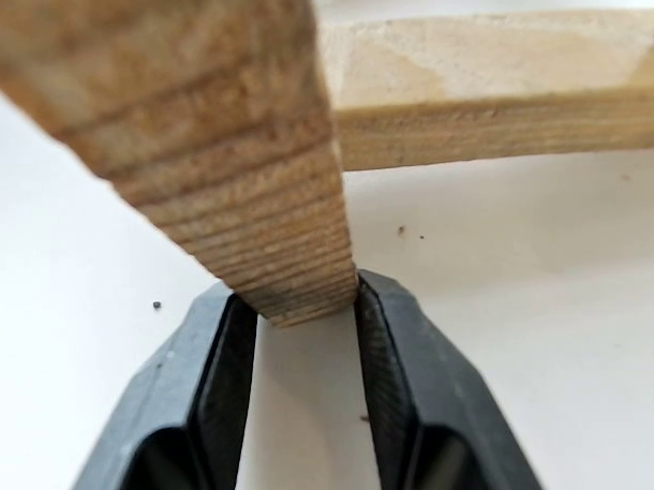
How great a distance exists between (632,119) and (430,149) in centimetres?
5.5

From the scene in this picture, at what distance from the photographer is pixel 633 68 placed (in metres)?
0.09

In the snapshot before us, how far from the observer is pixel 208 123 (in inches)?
1.70

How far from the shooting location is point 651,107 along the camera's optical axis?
0.291 feet

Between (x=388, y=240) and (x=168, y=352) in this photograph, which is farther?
(x=388, y=240)

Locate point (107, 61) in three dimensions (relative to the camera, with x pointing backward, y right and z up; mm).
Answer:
(-36, -24, 20)

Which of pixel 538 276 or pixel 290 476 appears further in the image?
pixel 538 276

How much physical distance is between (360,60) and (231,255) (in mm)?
62

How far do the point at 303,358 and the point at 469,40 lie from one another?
9.5 centimetres

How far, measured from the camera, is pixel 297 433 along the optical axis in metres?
0.08

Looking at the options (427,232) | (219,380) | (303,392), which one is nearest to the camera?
(219,380)

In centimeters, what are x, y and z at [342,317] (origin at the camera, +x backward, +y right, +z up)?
(-9.4, 0.4, -2.1)

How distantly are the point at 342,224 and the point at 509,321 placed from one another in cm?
6.6

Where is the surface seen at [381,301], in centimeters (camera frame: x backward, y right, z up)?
(-7.1, 1.2, -1.3)

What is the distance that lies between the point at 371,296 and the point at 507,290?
5.0 centimetres

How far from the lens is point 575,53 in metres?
0.09

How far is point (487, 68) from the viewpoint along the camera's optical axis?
8.5 cm

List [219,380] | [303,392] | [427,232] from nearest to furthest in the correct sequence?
[219,380] → [303,392] → [427,232]

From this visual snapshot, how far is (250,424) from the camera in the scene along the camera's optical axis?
82 millimetres

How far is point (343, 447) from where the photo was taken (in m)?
0.08

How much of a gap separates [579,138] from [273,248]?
0.304ft

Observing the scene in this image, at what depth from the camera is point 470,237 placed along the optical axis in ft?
0.35

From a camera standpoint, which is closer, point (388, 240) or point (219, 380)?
point (219, 380)
